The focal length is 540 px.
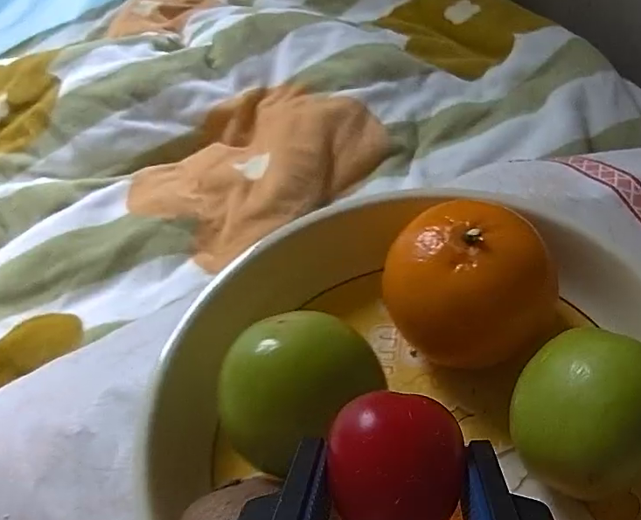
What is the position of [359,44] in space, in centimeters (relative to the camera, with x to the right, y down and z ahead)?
(4.1, -26.4, 62.0)

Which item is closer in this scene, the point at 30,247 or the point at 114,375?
the point at 114,375

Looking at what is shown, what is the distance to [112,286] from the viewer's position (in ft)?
1.61

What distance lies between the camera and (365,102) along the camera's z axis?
570 millimetres

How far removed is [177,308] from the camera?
0.26 meters

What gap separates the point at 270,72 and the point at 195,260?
0.27 meters

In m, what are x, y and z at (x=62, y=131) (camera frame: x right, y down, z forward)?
(-0.335, -0.170, 0.625)

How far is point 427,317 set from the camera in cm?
16.6

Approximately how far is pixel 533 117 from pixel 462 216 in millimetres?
395

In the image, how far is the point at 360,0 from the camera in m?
0.77

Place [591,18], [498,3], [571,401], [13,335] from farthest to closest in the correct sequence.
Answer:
[591,18] > [498,3] > [13,335] > [571,401]

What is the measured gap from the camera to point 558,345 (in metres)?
0.14

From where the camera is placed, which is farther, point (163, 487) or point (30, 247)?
point (30, 247)

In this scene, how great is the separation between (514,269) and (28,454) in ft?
0.69

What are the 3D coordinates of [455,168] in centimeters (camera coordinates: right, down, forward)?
(12.7, -9.0, 50.3)

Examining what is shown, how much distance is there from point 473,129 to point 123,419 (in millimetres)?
454

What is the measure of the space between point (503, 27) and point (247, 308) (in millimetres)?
576

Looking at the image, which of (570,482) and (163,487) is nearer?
(570,482)

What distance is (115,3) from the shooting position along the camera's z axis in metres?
0.97

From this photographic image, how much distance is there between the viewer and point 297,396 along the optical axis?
5.79 inches

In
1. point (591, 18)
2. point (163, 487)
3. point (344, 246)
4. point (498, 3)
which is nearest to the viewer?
point (163, 487)

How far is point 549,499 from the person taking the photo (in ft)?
0.50

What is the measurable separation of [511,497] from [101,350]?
0.697ft
